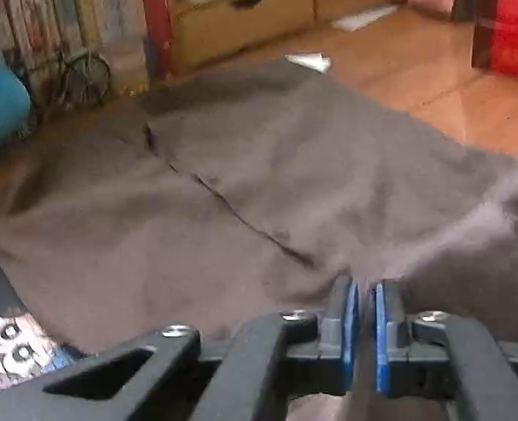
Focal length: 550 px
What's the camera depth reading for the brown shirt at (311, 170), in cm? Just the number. 50.2
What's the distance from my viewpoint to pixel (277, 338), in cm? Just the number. 9.3
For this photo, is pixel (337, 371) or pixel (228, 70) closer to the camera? pixel (337, 371)
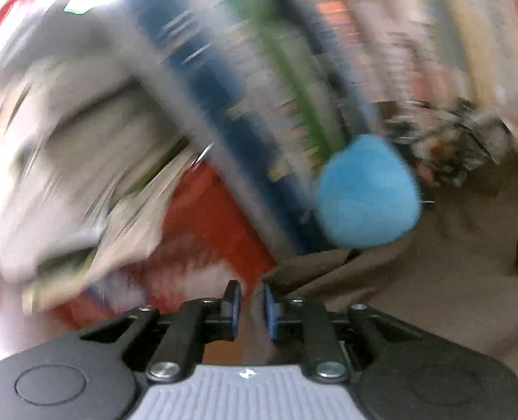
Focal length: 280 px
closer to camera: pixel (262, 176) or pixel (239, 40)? pixel (239, 40)
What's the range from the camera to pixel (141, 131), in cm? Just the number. 19.9
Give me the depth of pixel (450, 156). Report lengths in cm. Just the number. 22.3
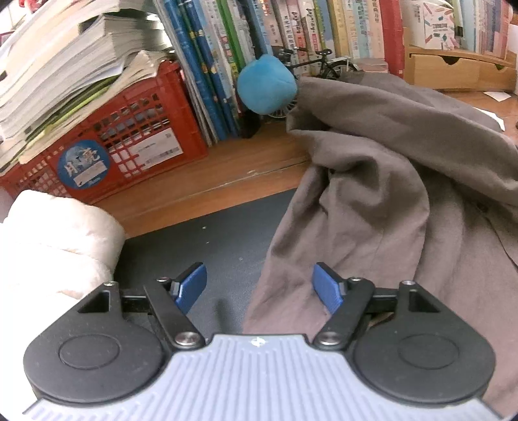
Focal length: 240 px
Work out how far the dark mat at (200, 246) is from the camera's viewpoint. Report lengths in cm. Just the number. 20.7
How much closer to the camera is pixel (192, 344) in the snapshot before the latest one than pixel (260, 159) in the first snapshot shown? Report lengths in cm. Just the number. 45.3
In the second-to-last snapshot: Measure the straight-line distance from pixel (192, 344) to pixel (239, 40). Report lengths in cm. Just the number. 21.8
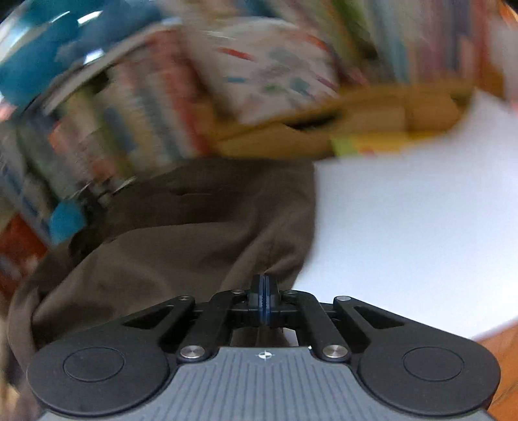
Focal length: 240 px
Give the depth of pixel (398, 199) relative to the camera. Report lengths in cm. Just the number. 23.1
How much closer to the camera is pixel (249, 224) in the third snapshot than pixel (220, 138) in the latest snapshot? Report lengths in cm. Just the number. 5.7
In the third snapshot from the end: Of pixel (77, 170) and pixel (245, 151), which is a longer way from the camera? pixel (245, 151)
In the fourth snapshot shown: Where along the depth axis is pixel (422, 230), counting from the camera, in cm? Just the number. 20.0
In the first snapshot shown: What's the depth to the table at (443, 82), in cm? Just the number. 65.6
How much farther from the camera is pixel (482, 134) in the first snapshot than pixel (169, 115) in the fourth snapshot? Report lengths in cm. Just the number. 26.9
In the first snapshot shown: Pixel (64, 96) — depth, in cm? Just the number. 67.1
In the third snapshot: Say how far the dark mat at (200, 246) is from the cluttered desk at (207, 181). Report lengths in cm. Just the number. 10.1
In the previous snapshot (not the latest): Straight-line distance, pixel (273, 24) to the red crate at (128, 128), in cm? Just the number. 25.5
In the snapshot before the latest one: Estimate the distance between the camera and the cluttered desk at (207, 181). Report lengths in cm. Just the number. 28.3
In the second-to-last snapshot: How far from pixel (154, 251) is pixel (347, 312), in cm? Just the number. 19.5
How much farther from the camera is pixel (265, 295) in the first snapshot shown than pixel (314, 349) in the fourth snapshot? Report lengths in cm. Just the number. 32.3
